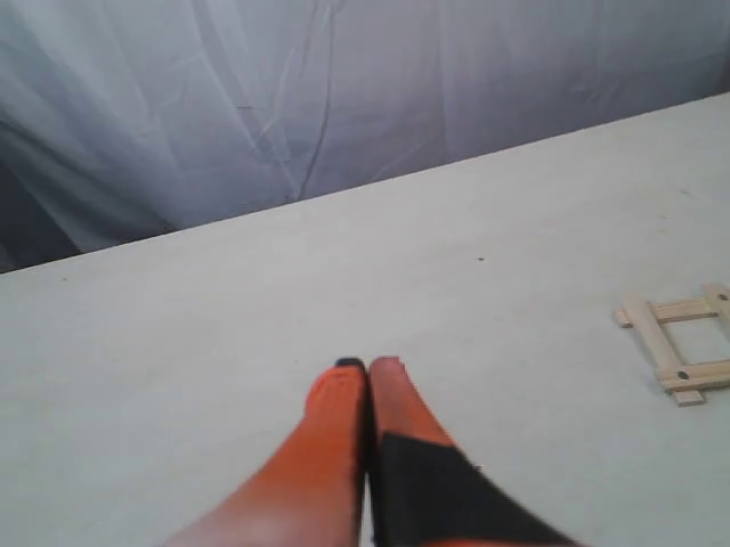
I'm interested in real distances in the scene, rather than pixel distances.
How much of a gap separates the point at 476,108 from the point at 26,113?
634 millimetres

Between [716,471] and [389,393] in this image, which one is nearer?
[389,393]

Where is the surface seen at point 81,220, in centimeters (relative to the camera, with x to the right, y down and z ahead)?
(-46.9, -4.6, 94.4)

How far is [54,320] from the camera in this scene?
582 mm

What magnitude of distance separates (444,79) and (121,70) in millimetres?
435

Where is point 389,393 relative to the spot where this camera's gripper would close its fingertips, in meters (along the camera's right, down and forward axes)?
(0.003, -0.007, -0.022)

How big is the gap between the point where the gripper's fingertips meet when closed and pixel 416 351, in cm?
38.9

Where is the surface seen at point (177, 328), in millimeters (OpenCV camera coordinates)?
(-182, 79, 554)

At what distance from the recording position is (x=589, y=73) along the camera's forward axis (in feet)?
2.861

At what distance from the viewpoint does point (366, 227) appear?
0.657 meters

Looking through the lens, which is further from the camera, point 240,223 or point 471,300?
point 240,223

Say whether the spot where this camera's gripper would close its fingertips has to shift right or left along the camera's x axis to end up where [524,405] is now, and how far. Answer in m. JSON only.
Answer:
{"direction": "right", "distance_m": 0.126}

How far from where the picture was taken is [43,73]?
2.334 feet

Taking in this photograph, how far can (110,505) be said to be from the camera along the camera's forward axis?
0.417 metres

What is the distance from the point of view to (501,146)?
3.018 feet

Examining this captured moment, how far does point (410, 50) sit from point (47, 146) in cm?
53.0

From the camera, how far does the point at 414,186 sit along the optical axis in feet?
2.343

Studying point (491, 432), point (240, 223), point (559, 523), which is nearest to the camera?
point (559, 523)

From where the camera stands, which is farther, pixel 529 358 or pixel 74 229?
pixel 74 229

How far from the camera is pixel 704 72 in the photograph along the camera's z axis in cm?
92.3

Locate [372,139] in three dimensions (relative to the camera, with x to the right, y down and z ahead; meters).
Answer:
(0.014, -0.165, 0.851)

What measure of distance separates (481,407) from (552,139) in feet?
1.493

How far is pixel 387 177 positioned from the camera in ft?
2.953

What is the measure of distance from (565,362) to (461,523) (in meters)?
0.447

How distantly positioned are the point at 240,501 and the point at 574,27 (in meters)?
0.885

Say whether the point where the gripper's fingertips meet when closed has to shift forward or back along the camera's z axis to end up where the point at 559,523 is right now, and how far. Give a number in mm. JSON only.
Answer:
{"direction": "forward", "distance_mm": 254}

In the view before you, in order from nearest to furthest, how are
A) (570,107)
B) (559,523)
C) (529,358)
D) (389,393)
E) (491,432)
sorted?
(389,393), (559,523), (491,432), (529,358), (570,107)
